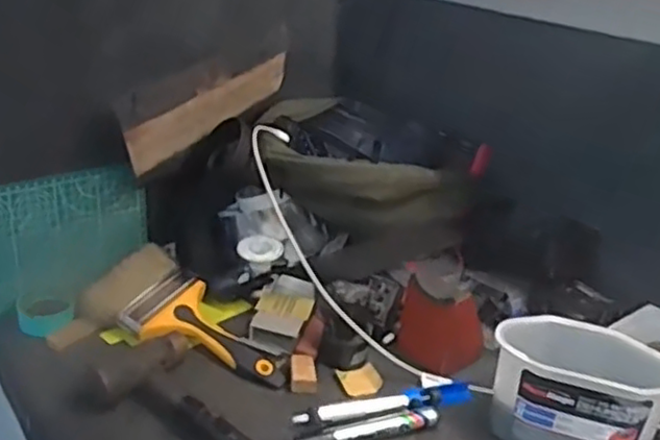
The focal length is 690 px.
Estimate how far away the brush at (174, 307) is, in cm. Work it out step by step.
Edge pixels: (87, 289), (284, 380)
Actual size across the line of sight ≈ 23.0 cm
Apparent size = √((284 − 87)² + (380 − 289)²) = 217 px
Distance = focal length × actual size ÷ apparent size = 690 × 23.0 ÷ 217 = 73.1 cm
